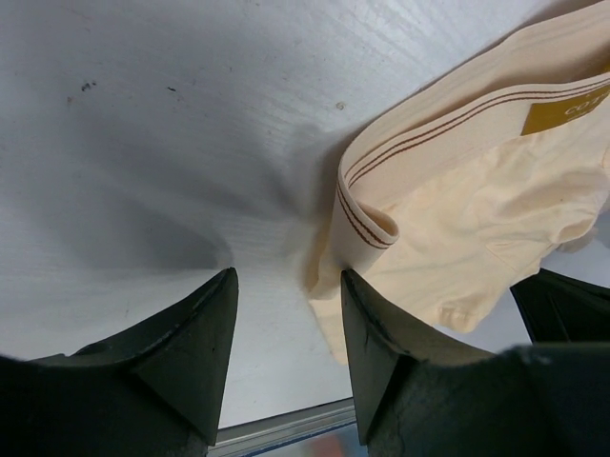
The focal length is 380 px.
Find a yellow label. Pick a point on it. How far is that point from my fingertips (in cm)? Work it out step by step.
Where the fingertips would meet: at (290, 276), depth ≈ 14.9 cm
Yellow label: at (545, 116), depth ≈ 14.9 cm
Ahead = object depth - fingertip depth = 14.9 - 14.9 = 0.0 cm
Right of the fingertips ≈ 10.3 cm
Down from the fingertips ≈ -6.4 cm
Straight-line distance = √(ahead² + right² + down²) = √(0.0² + 10.3² + (-6.4)²) = 12.1 cm
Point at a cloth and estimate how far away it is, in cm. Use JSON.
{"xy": [462, 186], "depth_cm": 18.6}
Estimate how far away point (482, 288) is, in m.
0.298
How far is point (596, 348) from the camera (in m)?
0.034
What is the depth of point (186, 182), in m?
0.117
